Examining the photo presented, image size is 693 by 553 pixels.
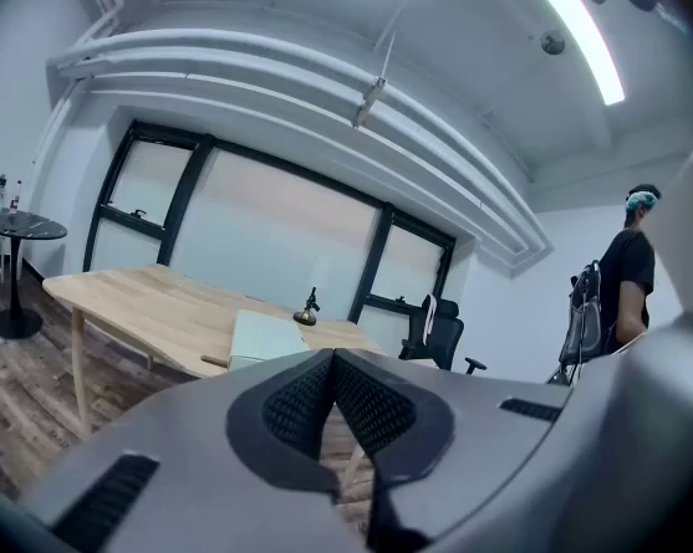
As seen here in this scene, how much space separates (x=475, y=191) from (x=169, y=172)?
2483 mm

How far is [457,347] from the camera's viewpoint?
1721 millimetres

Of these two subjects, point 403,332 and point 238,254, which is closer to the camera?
point 238,254

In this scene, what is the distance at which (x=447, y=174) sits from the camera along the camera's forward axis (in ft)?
3.892

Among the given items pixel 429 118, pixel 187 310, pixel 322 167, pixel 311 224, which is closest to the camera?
pixel 187 310

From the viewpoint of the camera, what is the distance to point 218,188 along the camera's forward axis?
118.5 centimetres

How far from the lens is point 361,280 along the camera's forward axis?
5.384 ft

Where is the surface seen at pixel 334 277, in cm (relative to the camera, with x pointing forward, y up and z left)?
(157.8, -1.1, 10.4)

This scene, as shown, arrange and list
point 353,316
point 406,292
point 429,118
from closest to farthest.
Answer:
point 429,118 → point 353,316 → point 406,292

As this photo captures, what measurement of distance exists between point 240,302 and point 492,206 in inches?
79.53

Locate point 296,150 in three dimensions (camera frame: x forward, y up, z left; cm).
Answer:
(112.4, 88.4, 34.1)

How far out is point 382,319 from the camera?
1.754m

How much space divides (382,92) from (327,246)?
3.706ft

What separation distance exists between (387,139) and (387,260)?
1006 mm

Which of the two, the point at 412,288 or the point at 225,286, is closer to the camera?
the point at 225,286

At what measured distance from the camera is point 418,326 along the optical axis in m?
1.610

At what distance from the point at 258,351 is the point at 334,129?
52.66 inches

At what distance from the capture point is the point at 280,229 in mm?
1387

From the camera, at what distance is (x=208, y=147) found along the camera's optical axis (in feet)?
3.448

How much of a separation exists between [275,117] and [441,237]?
1830 mm

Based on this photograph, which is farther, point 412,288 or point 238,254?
point 412,288

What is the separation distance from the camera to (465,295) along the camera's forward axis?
1690 mm

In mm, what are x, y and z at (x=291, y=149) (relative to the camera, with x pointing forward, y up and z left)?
(1122, 899, 379)
